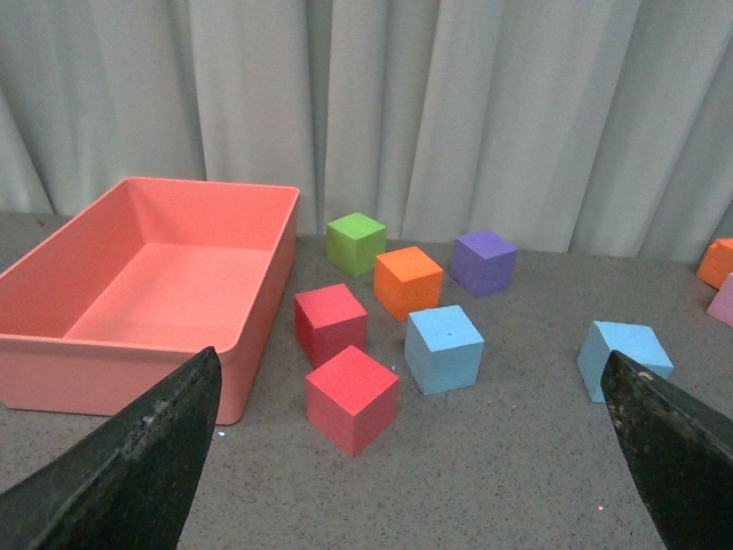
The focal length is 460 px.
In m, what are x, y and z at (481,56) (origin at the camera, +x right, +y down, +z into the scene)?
(0.147, -0.285, 0.576)

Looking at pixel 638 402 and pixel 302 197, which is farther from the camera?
pixel 302 197

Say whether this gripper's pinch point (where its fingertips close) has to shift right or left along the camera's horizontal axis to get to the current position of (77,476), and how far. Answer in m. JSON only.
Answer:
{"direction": "left", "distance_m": 0.050}

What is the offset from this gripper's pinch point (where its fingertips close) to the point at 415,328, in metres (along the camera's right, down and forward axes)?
(0.040, 0.029, 0.362)

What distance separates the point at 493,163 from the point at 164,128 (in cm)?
48.4

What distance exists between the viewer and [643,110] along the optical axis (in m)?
0.61

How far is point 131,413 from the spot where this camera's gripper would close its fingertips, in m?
0.06

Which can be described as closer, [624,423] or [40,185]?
[624,423]

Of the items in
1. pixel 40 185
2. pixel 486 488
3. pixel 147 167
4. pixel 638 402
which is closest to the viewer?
pixel 638 402

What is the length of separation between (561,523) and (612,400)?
0.33 metres

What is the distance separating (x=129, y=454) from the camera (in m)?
0.07

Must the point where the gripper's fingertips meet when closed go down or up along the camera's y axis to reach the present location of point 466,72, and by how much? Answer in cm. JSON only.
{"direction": "up", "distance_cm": 28.7}

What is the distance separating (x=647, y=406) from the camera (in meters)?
0.09

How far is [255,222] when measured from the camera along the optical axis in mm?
661

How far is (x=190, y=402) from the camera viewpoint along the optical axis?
0.271 ft

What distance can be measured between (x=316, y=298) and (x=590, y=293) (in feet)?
1.29

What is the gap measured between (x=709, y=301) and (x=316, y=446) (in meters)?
0.58

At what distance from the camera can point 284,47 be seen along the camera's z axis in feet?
1.94

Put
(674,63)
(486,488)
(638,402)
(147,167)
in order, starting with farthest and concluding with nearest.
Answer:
(147,167)
(674,63)
(486,488)
(638,402)

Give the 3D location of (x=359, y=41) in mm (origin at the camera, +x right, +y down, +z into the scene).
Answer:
(-8, -300, 569)

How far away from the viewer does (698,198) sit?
68.5cm

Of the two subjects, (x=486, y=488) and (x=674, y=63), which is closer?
(x=486, y=488)

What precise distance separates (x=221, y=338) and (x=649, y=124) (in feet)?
2.06

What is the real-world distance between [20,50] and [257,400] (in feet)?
1.99

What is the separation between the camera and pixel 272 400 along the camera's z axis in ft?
1.48

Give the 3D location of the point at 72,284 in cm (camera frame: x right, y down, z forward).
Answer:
(-33.8, 0.4, 52.3)

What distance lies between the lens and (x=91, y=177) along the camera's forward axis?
72.9cm
